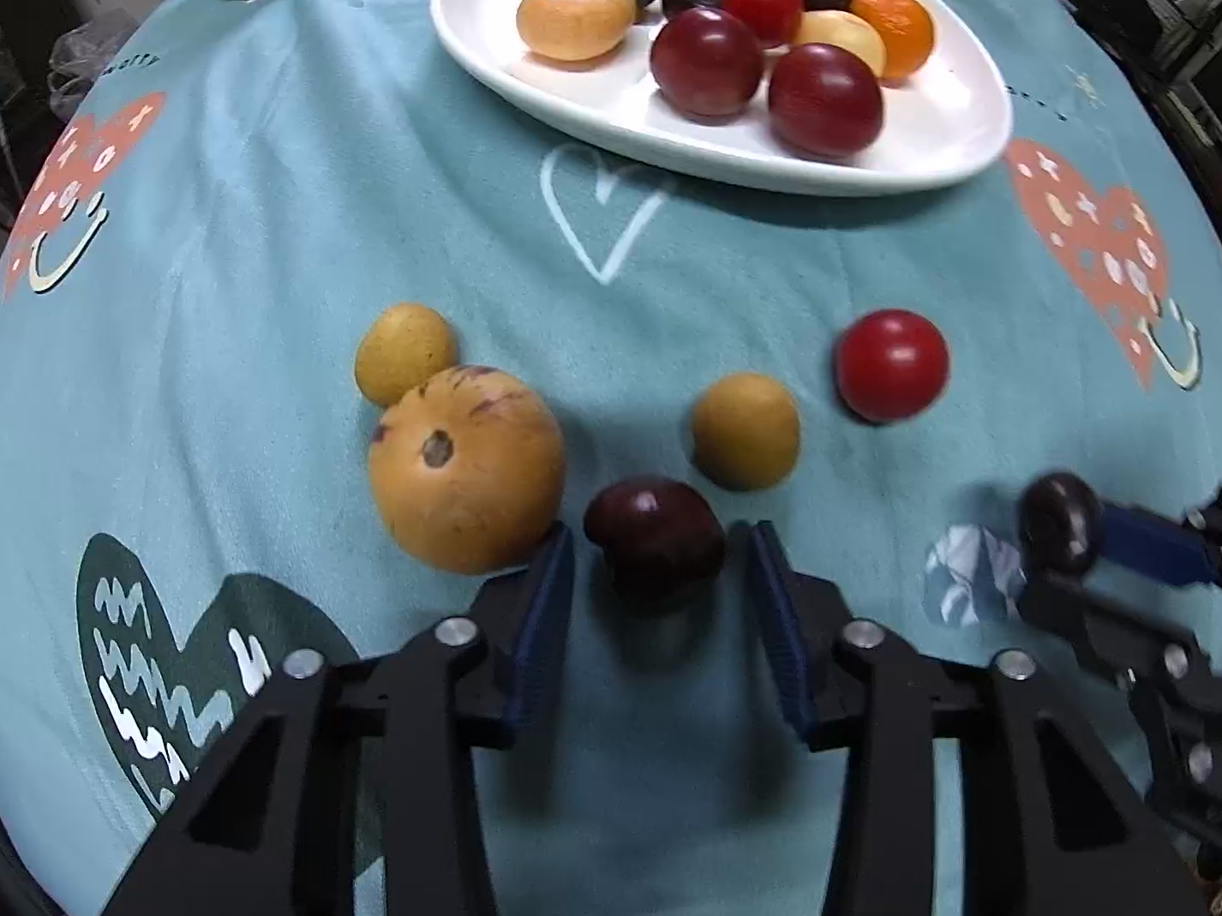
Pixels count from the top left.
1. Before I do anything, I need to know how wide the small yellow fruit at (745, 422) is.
around 25 millimeters
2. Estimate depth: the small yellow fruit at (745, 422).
around 118 millimeters
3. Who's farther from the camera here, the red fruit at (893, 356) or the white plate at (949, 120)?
the white plate
